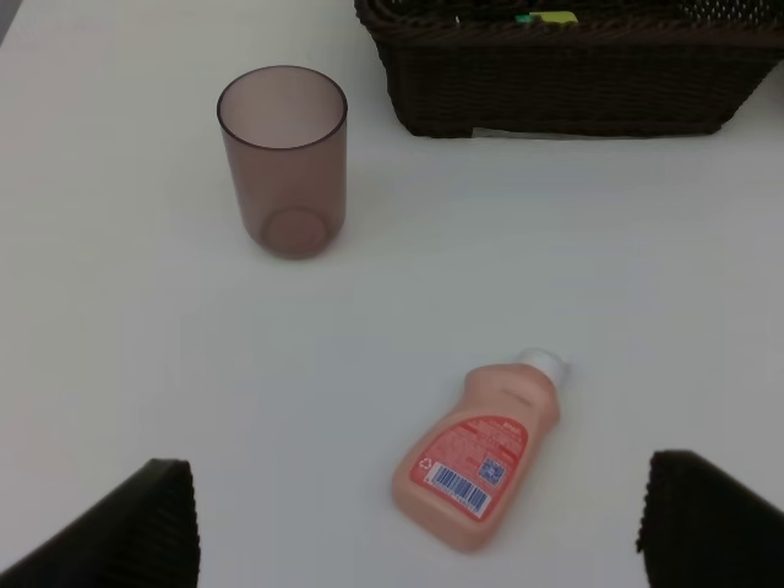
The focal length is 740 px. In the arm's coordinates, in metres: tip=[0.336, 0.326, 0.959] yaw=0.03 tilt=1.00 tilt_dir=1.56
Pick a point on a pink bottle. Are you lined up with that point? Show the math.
Pink bottle: at (456, 483)
Spot straight below the gripper: below the image
Error right in the image ~ 0.041 m
Error up in the image ~ 0.082 m
Image right, in the arm's axes = (cos(yaw), sin(yaw)) = (cos(0.03), sin(0.03)) = (1.000, 0.030)
Image up, in the arm's axes = (-sin(yaw), cos(yaw)) = (-0.030, 1.000)
Move = error right * image right + error up * image up = 0.041 * (1.000, 0.030) + 0.082 * (-0.030, 1.000) = (0.039, 0.083) m
New position = tip + move = (0.336, 0.326) + (0.039, 0.083) = (0.375, 0.409) m
Distance to move = sqrt(0.039**2 + 0.083**2) = 0.092 m
Lined up (within 0.02 m)? 0.092 >= 0.02, so no
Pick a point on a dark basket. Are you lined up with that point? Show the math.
Dark basket: at (646, 67)
Spot straight below the gripper: below the image
Error right in the image ~ 0.169 m
Error up in the image ~ 0.342 m
Image right, in the arm's axes = (cos(yaw), sin(yaw)) = (cos(0.03), sin(0.03)) = (1.000, 0.030)
Image up, in the arm's axes = (-sin(yaw), cos(yaw)) = (-0.030, 1.000)
Move = error right * image right + error up * image up = 0.169 * (1.000, 0.030) + 0.342 * (-0.030, 1.000) = (0.159, 0.347) m
New position = tip + move = (0.336, 0.326) + (0.159, 0.347) = (0.495, 0.673) m
Distance to move = sqrt(0.159**2 + 0.347**2) = 0.382 m
Lined up (within 0.02 m)? 0.382 >= 0.02, so no
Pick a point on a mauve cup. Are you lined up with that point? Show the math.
Mauve cup: at (282, 113)
Spot straight below the gripper: below the image
Error right in the image ~ -0.056 m
Error up in the image ~ 0.292 m
Image right, in the arm's axes = (cos(yaw), sin(yaw)) = (cos(0.03), sin(0.03)) = (1.000, 0.030)
Image up, in the arm's axes = (-sin(yaw), cos(yaw)) = (-0.030, 1.000)
Move = error right * image right + error up * image up = -0.056 * (1.000, 0.030) + 0.292 * (-0.030, 1.000) = (-0.065, 0.290) m
New position = tip + move = (0.336, 0.326) + (-0.065, 0.290) = (0.271, 0.616) m
Distance to move = sqrt((-0.065)**2 + 0.290**2) = 0.297 m
Lined up (within 0.02 m)? 0.297 >= 0.02, so no
